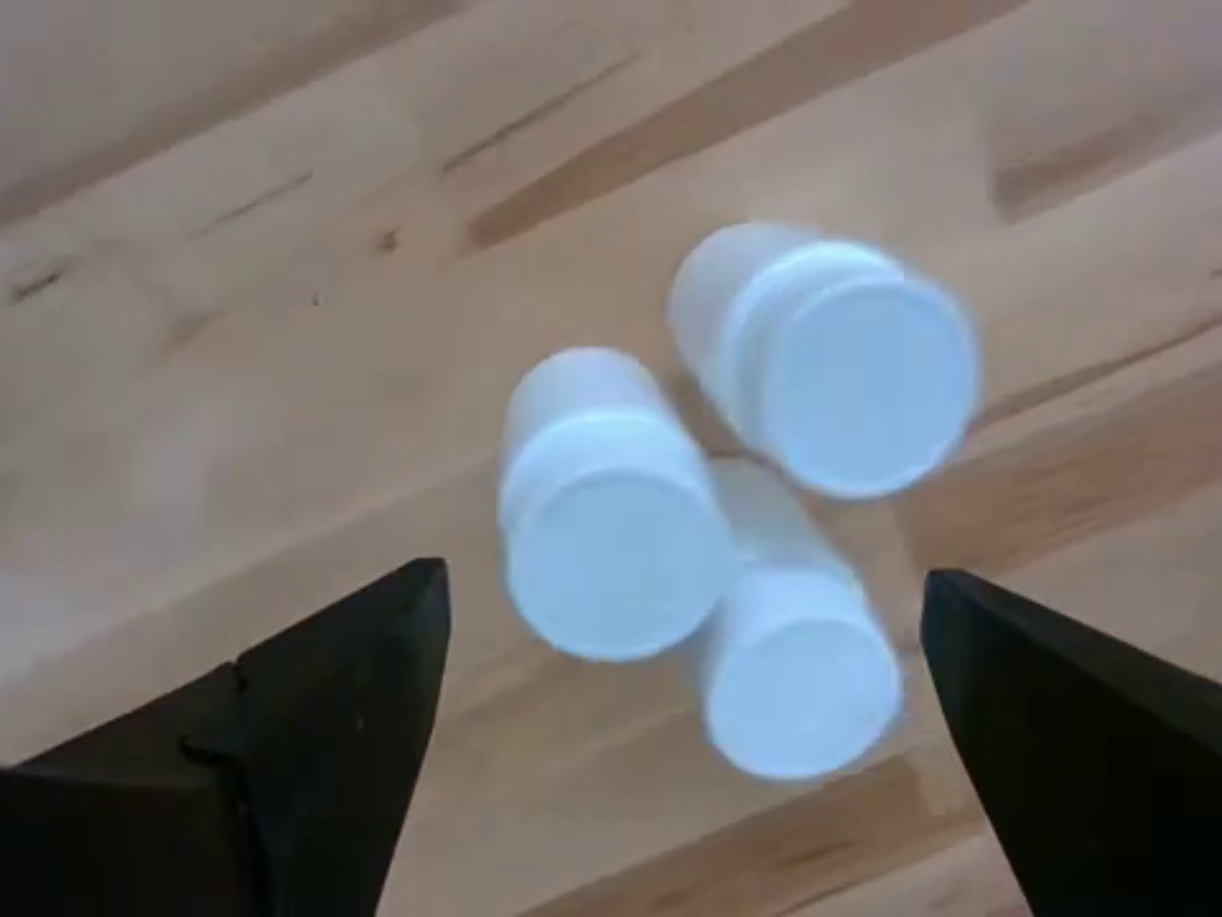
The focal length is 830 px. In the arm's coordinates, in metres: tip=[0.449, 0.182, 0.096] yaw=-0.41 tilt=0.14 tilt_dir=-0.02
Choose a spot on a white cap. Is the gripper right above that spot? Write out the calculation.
White cap: pixel (614, 533)
Where the gripper would land: (669, 541)
Offset right in the picture ≈ -0.009 m
Offset up in the picture ≈ 0.001 m
Picture right, in the arm's axes = (cos(yaw), sin(yaw)) = (cos(-0.41), sin(-0.41)) = (0.917, -0.399)
Picture up, in the arm's axes = (-sin(yaw), cos(yaw)) = (0.399, 0.917)
Move = offset right × picture right + offset up × picture up = -0.009 × (0.917, -0.399) + 0.001 × (0.399, 0.917) = (-0.008, 0.005) m
Target = tip + move = (0.449, 0.182) + (-0.008, 0.005) = (0.441, 0.187) m
Distance to move = √((-0.008)² + 0.005²) = 0.009 m
Lined up (within 0.02 m)? 0.009 < 0.02, so yes
